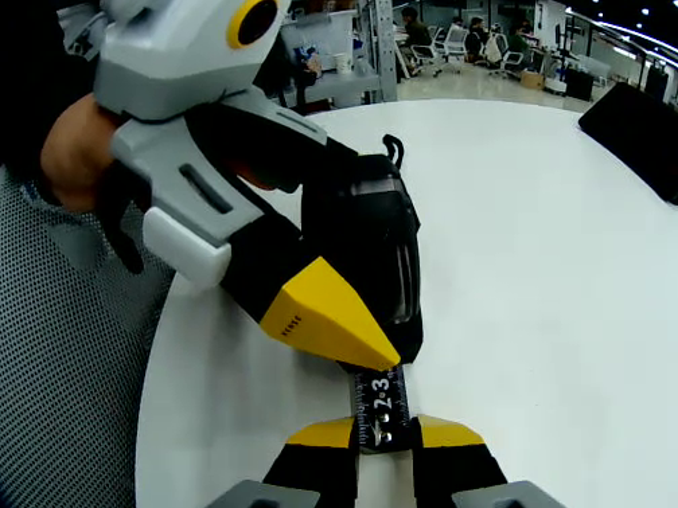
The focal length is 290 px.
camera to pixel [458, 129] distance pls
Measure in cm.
32.3 cm

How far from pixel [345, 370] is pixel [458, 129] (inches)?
12.9 in

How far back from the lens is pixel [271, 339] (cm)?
16.1 cm

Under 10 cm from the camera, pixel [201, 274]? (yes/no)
Yes

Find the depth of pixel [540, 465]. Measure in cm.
7.9 cm

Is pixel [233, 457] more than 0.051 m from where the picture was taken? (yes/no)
Yes

